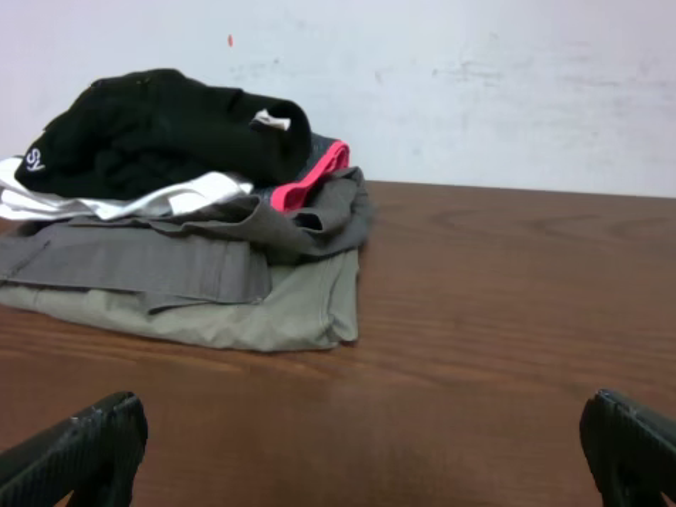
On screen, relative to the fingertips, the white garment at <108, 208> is higher.
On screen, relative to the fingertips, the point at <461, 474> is lower.
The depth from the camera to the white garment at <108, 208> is 35.7cm.
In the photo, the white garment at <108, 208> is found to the left of the gripper.
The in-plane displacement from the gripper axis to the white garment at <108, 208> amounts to 20.1cm left and 5.4cm down.
